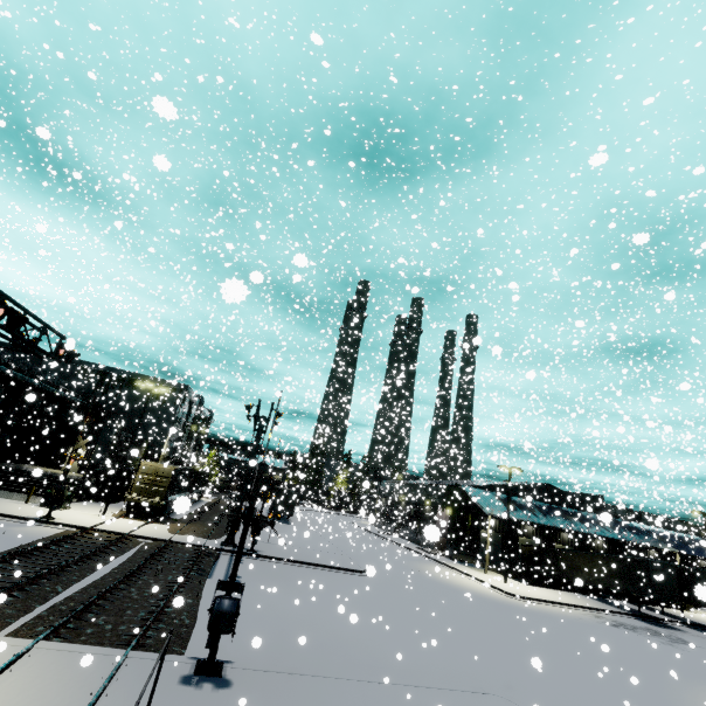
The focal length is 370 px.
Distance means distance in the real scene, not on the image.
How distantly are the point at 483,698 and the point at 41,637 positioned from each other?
11.9 meters

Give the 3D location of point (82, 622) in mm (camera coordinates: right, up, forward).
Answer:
(-7852, -7874, 10843)

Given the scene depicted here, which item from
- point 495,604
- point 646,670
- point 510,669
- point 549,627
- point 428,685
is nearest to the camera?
point 428,685

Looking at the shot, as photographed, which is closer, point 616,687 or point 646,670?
point 616,687

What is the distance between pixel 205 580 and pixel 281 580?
14.2 feet

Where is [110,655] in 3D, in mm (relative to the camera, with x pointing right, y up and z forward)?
(-5949, -7461, 9144)

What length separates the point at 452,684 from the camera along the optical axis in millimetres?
11727

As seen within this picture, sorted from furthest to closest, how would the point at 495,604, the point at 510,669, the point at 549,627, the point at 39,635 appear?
the point at 495,604
the point at 549,627
the point at 510,669
the point at 39,635

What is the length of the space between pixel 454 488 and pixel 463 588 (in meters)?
17.5

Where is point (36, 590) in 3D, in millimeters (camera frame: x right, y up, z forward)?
(-10568, -8013, 12526)

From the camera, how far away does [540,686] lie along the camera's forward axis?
42.1ft

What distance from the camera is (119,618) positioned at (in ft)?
37.9

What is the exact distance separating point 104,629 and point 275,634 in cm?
532

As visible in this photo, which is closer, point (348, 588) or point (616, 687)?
point (616, 687)

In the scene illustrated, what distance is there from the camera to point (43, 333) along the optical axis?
16.2 m

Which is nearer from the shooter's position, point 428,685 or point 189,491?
point 428,685

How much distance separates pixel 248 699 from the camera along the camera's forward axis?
8.42 metres

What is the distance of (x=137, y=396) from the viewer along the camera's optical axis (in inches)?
2246

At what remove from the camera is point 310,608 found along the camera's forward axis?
1640cm

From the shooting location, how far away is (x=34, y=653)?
863 centimetres

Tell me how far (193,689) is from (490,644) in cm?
1347

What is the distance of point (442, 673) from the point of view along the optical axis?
12.3 metres

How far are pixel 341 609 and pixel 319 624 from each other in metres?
12.0
